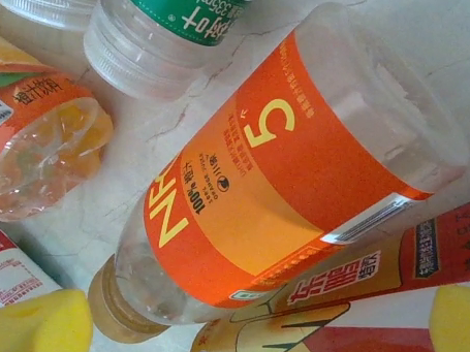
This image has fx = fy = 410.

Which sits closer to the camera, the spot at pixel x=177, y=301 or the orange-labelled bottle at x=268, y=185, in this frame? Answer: the orange-labelled bottle at x=268, y=185
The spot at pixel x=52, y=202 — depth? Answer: about 7.3 inches
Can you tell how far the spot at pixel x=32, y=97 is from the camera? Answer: about 5.9 inches
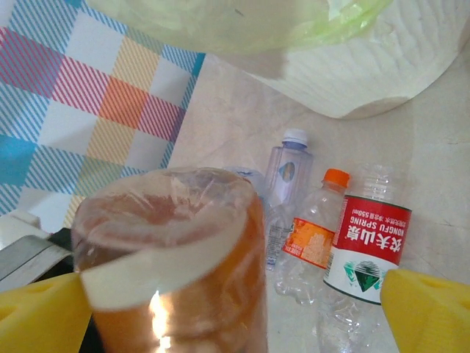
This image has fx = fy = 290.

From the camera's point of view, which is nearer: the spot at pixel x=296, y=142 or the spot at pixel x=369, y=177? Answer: the spot at pixel x=369, y=177
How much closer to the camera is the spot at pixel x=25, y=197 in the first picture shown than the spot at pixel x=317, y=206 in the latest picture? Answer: 6.5 inches
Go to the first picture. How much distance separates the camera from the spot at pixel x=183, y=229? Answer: about 4.7 inches
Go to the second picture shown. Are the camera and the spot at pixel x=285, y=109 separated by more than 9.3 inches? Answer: yes
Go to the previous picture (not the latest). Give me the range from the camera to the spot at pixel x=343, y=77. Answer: about 3.4 inches
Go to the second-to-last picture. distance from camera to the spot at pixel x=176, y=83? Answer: about 5.3 inches
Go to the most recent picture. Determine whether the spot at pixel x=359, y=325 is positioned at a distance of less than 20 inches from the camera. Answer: yes
